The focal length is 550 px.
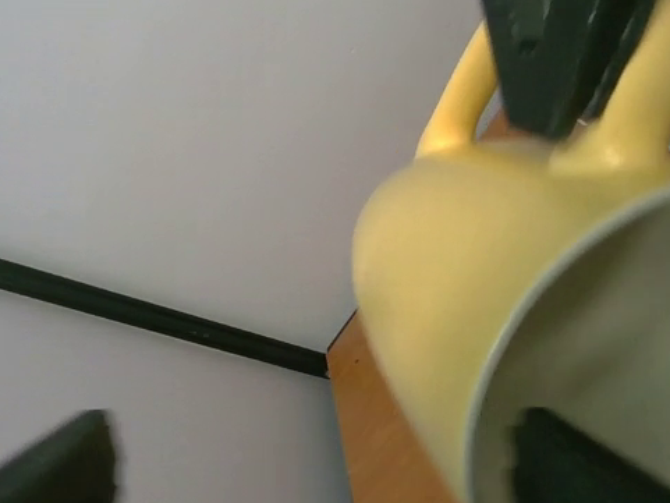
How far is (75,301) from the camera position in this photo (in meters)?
0.76

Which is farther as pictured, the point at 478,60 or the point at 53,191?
the point at 53,191

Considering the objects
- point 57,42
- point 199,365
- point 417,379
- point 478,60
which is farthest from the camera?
point 199,365

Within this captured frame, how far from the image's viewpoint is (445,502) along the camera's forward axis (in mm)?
533

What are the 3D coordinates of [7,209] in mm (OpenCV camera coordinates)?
(-426, -54, 681)

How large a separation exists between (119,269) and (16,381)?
196 mm

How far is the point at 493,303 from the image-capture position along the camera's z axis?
84mm

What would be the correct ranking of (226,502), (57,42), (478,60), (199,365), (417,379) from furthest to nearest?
(199,365) → (226,502) → (57,42) → (478,60) → (417,379)

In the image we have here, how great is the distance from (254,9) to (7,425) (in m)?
0.54

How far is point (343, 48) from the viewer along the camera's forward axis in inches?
24.38

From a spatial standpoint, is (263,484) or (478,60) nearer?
(478,60)

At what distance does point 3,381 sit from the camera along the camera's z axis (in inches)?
24.78

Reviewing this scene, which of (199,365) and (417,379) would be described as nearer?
(417,379)

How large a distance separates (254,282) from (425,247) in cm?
71.2

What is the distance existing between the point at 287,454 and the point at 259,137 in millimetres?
435

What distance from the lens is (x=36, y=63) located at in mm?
579

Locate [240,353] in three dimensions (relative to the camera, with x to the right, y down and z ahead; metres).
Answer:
(-0.150, 0.161, 0.858)

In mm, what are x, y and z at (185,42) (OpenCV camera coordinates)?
(-165, -231, 589)

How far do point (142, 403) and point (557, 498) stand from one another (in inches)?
27.91

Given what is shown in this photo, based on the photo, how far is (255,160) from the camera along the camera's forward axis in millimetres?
687

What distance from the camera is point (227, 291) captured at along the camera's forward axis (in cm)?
81.1

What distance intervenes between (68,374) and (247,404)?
0.25 m

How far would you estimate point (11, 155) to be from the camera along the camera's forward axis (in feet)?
2.10
